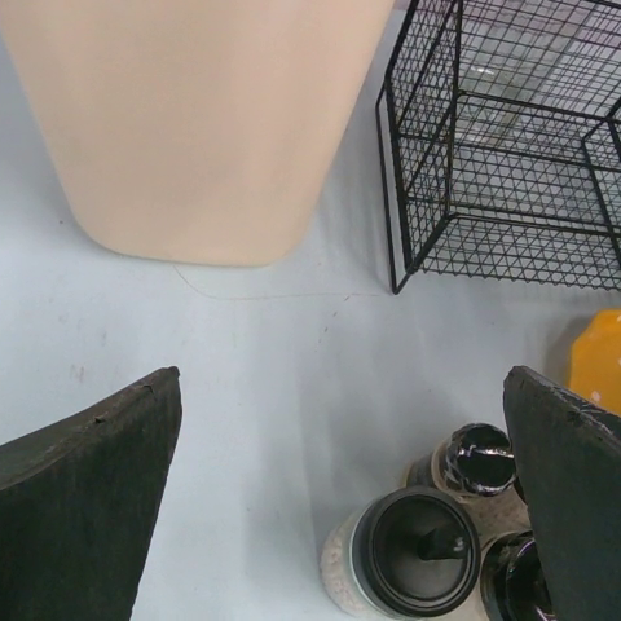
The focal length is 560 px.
To bring the tool in line with the jars at pixel (422, 550), nudge it right.
The forward distance from the fingertips along the gripper's pointing direction to the cream bin at pixel (196, 118) is 0.182 m.
The left-right offset of the cream bin at pixel (196, 118) with respect to the end effector is 0.077 m left.
